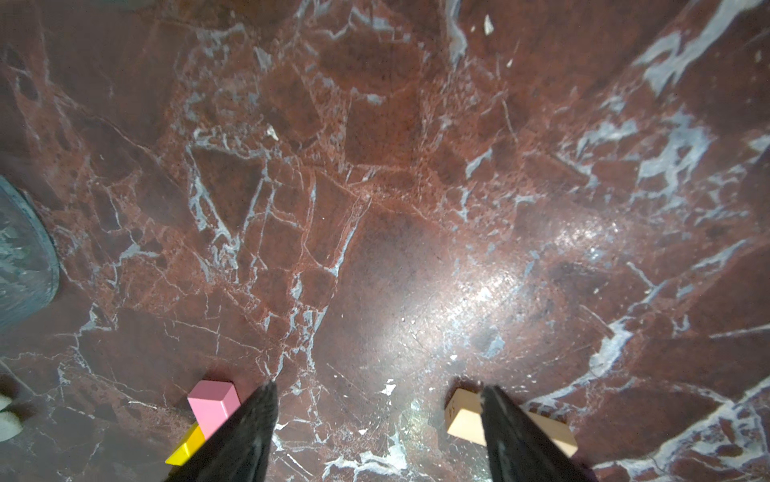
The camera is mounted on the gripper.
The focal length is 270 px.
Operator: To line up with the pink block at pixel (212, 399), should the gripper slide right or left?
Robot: left
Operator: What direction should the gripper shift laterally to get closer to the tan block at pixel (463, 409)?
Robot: right
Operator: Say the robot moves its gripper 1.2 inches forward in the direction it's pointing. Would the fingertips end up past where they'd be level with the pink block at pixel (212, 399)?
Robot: no
